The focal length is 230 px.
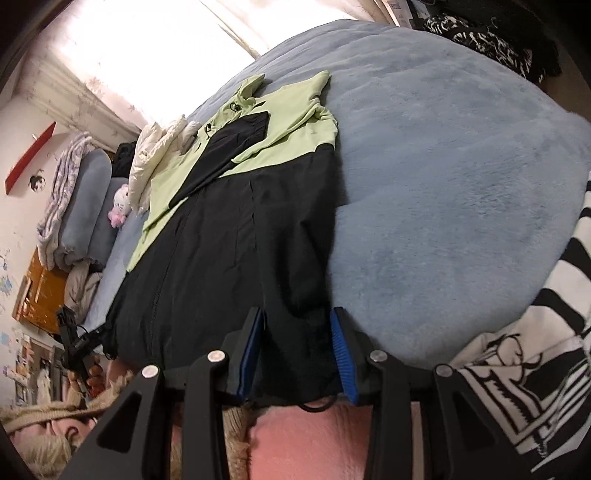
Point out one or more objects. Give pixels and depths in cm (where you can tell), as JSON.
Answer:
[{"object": "black hem", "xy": [295, 369], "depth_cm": 10.5}, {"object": "black-and-white striped garment", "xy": [535, 369]}]

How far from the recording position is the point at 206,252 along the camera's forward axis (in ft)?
0.810

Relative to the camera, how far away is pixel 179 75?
3.223 ft

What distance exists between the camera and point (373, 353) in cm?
7.7

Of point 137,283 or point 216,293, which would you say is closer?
point 216,293

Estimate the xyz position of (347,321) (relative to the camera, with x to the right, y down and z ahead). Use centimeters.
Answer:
(2.4, 3.2, 10.2)

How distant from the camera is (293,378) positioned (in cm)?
10.4

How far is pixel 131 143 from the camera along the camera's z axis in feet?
3.979

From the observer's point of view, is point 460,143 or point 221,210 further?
point 221,210

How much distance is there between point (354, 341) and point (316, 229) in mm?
78

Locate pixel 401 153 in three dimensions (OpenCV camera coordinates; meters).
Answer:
(0.094, -0.089, 0.173)

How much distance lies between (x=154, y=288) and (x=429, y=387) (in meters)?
0.358

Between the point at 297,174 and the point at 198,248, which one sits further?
the point at 198,248

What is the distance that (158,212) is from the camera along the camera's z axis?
0.492m

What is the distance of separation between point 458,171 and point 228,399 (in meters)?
0.182

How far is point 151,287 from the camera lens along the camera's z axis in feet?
1.002

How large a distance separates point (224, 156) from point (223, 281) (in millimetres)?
295

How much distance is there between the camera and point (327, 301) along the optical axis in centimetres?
12.4
